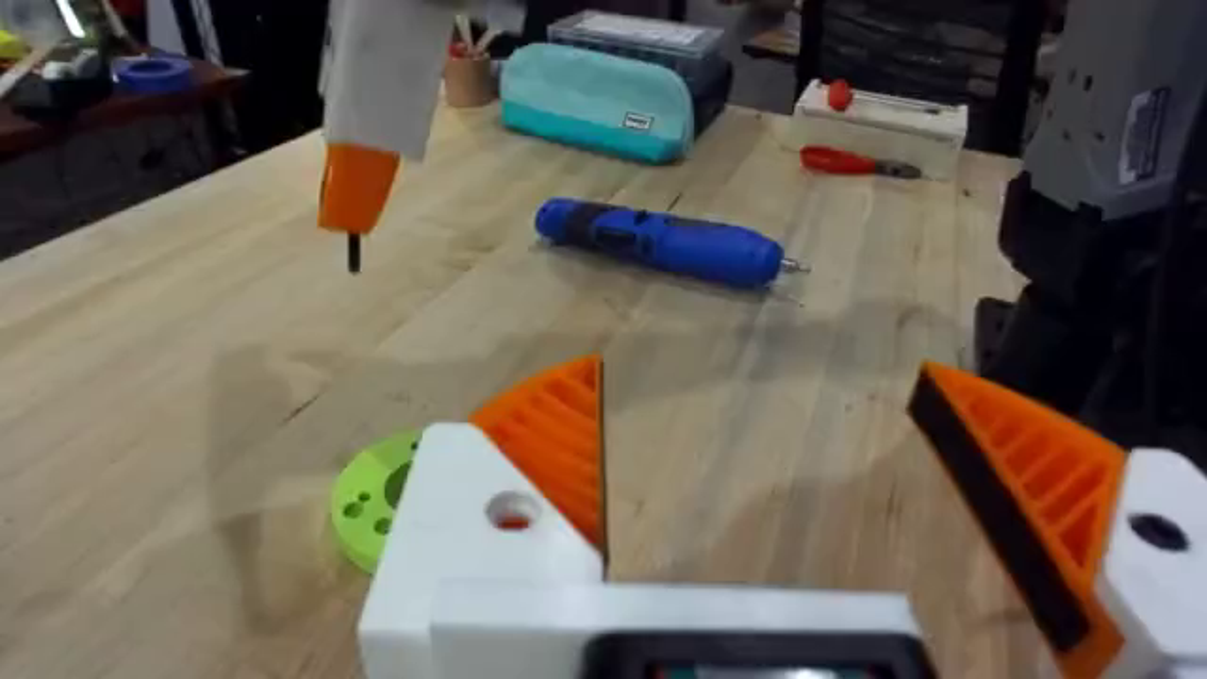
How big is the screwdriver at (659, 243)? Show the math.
True span ≈ 22.7 cm
Edges: (536, 221), (800, 269)
Span in the image = √((800 - 536)² + (269 - 221)²) = 268 px
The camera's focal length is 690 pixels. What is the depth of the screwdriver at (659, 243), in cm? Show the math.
Distance from the camera = focal length · true span / span in the image = 690 · 22.7 / 268 = 58.4 cm
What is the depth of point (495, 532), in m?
0.105
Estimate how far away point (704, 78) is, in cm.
82.6
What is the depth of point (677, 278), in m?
0.565
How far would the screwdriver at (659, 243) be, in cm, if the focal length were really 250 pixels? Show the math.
Distance from the camera = focal length · true span / span in the image = 250 · 22.7 / 268 = 21.2 cm
